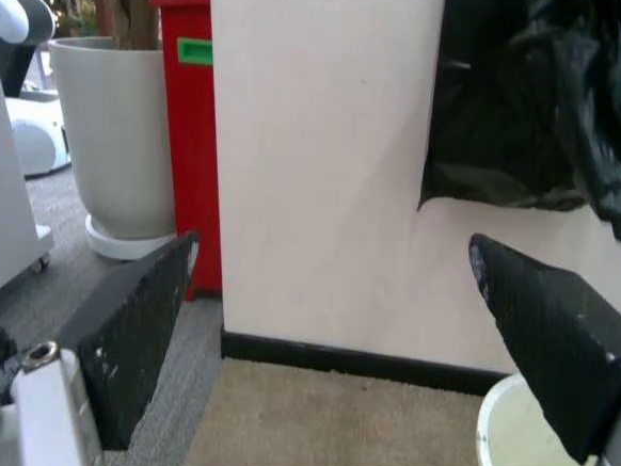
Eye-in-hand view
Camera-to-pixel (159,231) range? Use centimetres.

100.7

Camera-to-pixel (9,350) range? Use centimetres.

68.2

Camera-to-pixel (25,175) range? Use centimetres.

156.2

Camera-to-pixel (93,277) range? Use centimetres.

102.8

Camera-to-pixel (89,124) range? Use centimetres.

85.5

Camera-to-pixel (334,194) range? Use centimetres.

67.8

